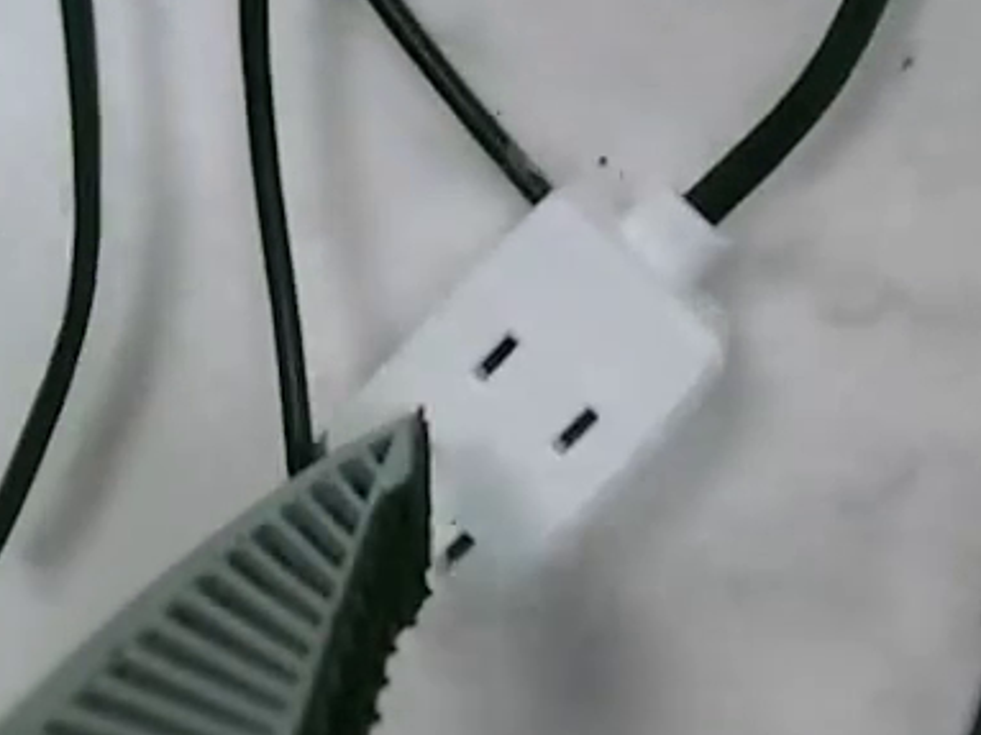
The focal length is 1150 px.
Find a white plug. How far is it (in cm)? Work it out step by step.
Pixel: (567, 359)
Edges: (461, 287), (633, 459)
Apparent size = sqrt((633 - 461)**2 + (459 - 287)**2) = 243 px
Real size ~ 2.8 cm
Depth = focal length * real size / apparent size = 1150 * 2.8 / 243 = 13.3 cm
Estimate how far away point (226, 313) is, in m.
0.16
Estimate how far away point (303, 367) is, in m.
0.15
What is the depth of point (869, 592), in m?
0.15
